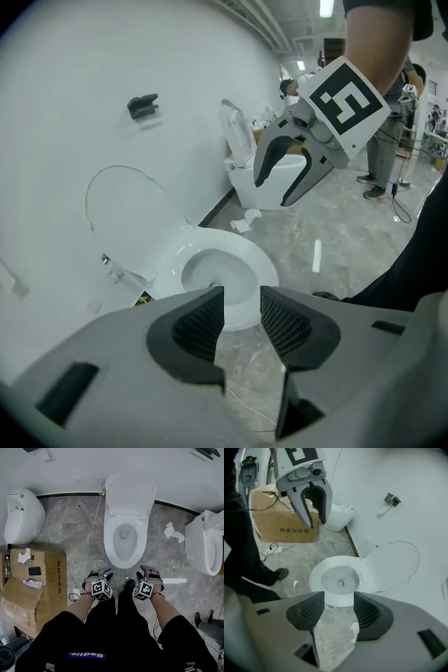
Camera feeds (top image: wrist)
The range from the camera to the bowl seen at column 263, row 267 is 42.1 centimetres.
The image puts the spot at column 133, row 168 at a depth of 48.4 centimetres.
In the real scene, the spot at column 233, row 245 and the bowl seen at column 263, row 267 are separated by 15.0 centimetres, point to point.
The camera's distance to the spot at column 244, row 159 comes out to 99.5 centimetres.
